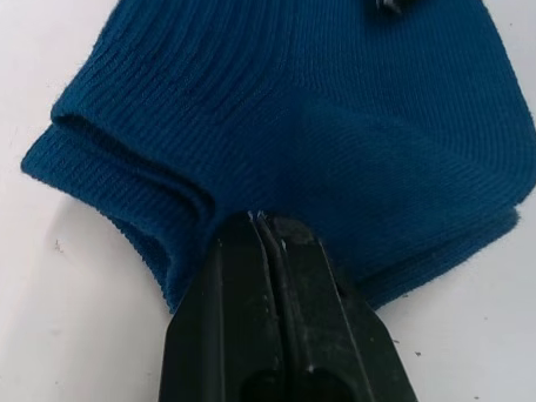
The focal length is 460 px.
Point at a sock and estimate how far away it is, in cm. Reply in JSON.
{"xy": [247, 81], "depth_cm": 10.6}
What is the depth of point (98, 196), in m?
0.09
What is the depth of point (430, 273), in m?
0.09
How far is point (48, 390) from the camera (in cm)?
10.4
